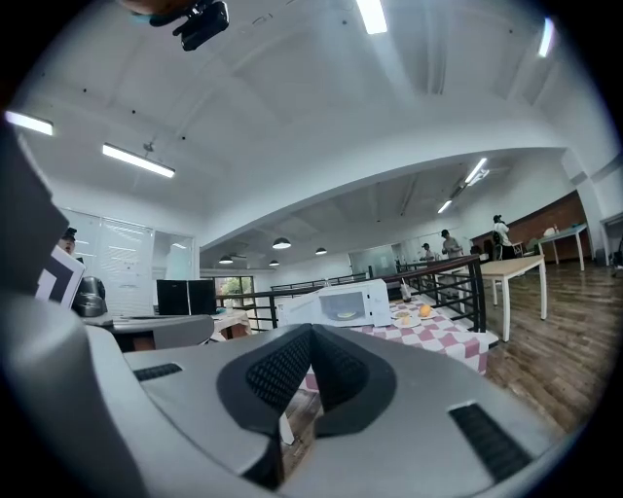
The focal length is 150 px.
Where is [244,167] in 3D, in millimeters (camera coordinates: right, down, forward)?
(-1203, -1510, 2380)

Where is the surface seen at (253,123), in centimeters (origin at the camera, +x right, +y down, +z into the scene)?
(-80.8, -181.3, 164.3)

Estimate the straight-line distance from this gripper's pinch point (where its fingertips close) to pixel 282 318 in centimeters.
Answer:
54.2

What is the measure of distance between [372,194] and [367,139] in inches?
72.65

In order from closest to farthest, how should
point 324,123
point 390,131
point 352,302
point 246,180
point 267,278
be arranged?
point 352,302 → point 390,131 → point 324,123 → point 246,180 → point 267,278

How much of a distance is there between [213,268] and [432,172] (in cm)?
692.9

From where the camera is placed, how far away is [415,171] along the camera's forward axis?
1.440 metres

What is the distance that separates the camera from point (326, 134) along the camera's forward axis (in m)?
1.807

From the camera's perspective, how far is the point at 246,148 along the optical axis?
80.90 inches

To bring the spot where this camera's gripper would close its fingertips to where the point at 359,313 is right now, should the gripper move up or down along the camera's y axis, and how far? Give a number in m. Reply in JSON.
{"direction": "down", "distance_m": 0.365}

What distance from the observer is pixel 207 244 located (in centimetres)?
280.2

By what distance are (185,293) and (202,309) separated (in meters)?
0.287

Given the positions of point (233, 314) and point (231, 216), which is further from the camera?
point (231, 216)

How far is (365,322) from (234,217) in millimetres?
2599

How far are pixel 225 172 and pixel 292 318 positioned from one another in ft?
9.763

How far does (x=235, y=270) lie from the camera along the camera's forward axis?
5123 millimetres

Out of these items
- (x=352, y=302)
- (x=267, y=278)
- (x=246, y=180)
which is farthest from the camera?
(x=267, y=278)

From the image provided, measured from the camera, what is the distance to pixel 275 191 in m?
2.101

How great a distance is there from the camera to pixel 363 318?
2.640ft

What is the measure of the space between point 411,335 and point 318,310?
524 mm

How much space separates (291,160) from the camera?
6.629 feet

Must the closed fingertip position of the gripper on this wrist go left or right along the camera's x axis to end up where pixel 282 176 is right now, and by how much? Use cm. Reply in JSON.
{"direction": "left", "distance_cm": 40.6}

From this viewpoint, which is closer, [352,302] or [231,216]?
[352,302]

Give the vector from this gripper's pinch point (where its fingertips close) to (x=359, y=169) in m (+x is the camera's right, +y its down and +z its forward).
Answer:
(0.606, -1.020, 1.496)

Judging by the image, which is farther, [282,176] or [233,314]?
[282,176]

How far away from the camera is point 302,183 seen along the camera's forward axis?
192.1 centimetres

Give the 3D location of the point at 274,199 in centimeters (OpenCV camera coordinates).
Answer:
(-52.2, -74.0, 209.2)
